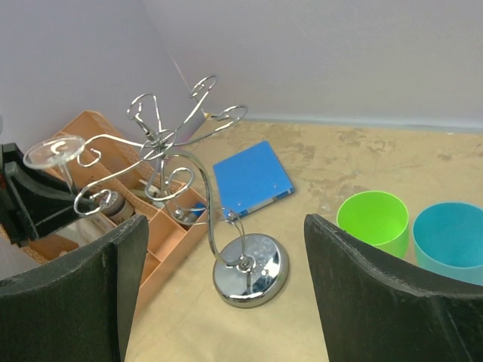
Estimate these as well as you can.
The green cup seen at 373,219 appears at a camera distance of 0.433 metres.
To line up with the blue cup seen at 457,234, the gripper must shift right.
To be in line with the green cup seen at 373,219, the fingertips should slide 0.192 metres to the right.
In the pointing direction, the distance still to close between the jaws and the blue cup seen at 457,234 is 0.111 metres.
